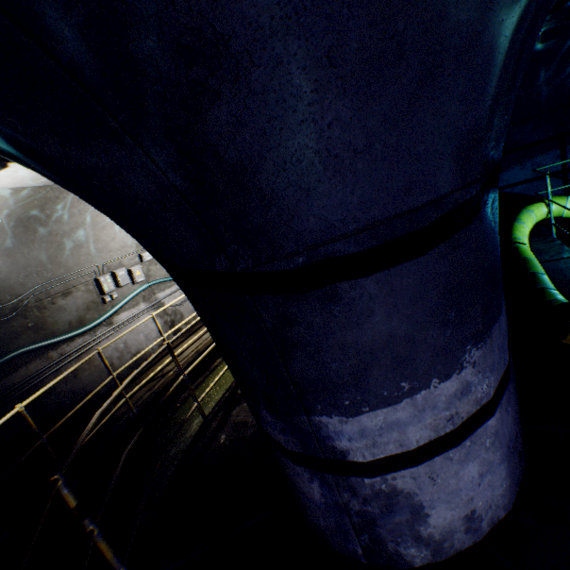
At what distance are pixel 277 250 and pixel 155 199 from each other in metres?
0.55

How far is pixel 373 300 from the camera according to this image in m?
1.41

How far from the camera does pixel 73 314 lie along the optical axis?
593 centimetres

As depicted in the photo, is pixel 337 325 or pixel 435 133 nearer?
pixel 435 133

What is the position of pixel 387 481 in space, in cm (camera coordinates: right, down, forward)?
(60, 115, 178)

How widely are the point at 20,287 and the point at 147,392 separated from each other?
2.81m

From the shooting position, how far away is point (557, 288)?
14.1 ft

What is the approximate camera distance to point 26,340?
5158 millimetres

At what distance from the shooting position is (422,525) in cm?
189

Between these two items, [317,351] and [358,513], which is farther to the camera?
[358,513]

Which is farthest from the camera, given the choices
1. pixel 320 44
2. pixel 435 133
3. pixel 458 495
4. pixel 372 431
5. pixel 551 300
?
pixel 551 300

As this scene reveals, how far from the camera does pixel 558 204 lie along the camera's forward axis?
535cm

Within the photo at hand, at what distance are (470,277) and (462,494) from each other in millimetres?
1368

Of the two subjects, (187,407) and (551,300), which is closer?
(551,300)

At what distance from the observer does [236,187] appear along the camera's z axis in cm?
112

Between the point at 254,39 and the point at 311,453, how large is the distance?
202cm

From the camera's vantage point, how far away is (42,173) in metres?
1.47

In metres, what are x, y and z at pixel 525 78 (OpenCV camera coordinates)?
(5.18, -4.44, 6.51)

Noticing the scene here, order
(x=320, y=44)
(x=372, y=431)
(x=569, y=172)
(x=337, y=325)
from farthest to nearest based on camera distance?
(x=569, y=172)
(x=372, y=431)
(x=337, y=325)
(x=320, y=44)

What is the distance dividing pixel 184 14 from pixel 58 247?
615 centimetres

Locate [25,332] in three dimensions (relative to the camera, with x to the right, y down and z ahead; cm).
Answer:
(-445, 82, 516)

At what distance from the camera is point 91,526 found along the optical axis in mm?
2222

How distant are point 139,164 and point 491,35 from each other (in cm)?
135
